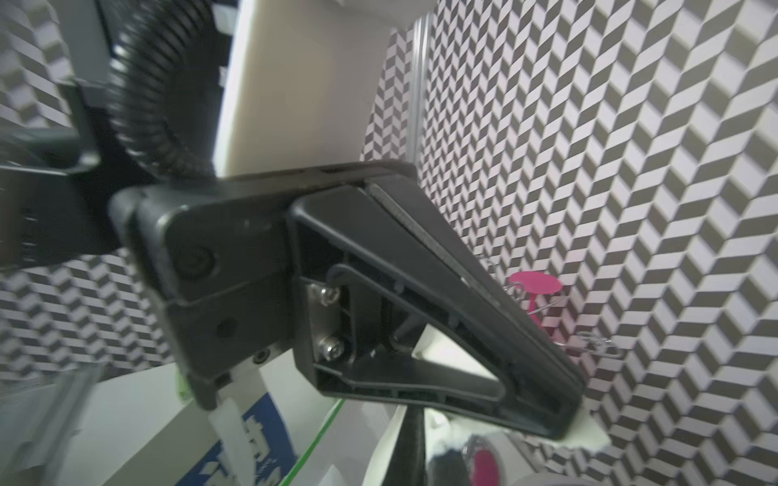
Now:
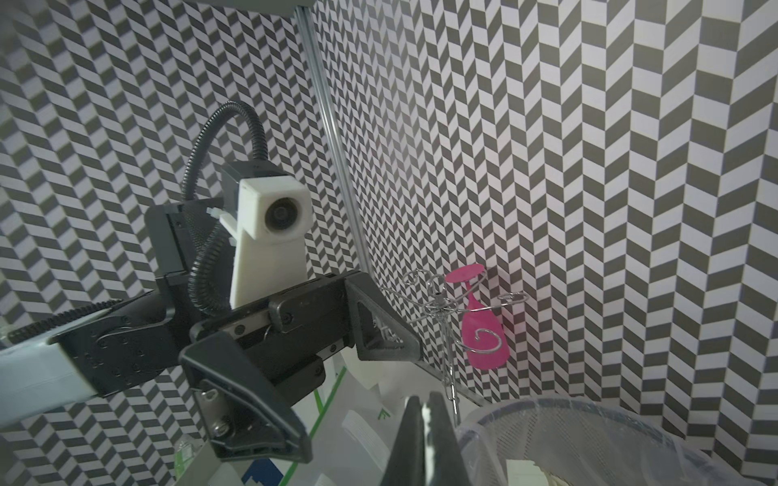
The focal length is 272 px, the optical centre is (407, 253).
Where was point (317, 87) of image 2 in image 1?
out of view
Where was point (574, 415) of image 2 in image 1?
out of view
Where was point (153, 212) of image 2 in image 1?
moved
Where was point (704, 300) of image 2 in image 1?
out of view
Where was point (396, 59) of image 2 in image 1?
out of view
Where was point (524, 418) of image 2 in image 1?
out of view
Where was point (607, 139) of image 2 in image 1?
out of view
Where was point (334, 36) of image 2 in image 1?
out of view
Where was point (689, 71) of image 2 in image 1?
out of view
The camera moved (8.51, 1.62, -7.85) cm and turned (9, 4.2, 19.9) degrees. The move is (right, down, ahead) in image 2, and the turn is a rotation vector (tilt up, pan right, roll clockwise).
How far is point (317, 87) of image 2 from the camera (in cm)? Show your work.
Match in image 1: out of view, so can't triangulate
Estimated depth ≈ 76.1 cm
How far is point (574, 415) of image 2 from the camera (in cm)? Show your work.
Match in image 1: out of view, so can't triangulate
Estimated depth ≈ 27.4 cm
